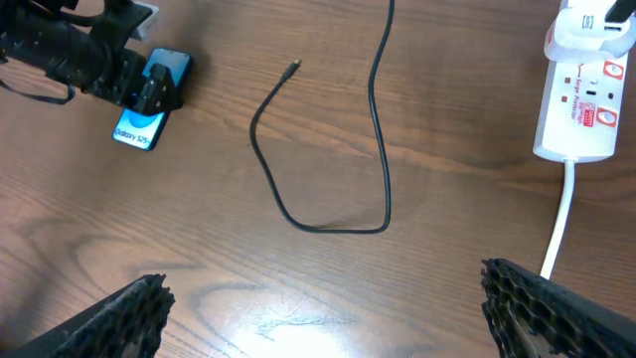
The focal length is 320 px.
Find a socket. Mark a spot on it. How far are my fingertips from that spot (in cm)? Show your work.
Where the fingertips would meet: at (314, 295), depth ≈ 9.5 cm
Socket: at (582, 99), depth ≈ 32.7 cm
Forward = object depth - fingertip depth = 32.7 - 9.5 = 23.2 cm
Right of the fingertips ≈ 27.4 cm
Down from the fingertips ≈ -11.4 cm
Straight-line distance = √(forward² + right² + down²) = √(23.2² + 27.4² + (-11.4)²) = 37.7 cm
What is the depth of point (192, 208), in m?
0.422
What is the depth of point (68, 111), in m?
0.511
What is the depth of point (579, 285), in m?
0.311
